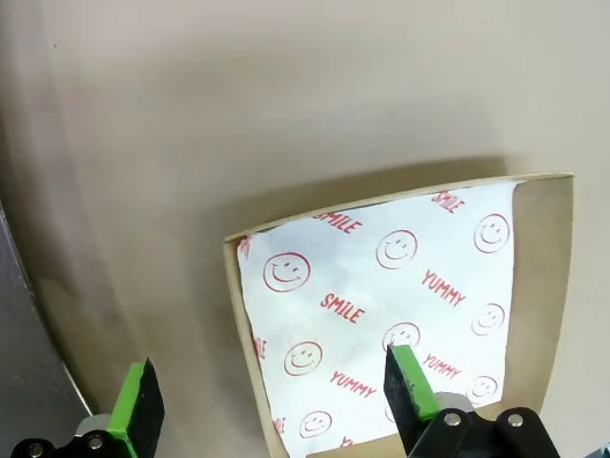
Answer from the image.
which nearer pixel [51, 154] vs pixel [410, 331]: Pixel [51, 154]
camera depth of pixel [536, 67]: 15.8 centimetres
pixel [66, 303] range from camera: 15.9 centimetres
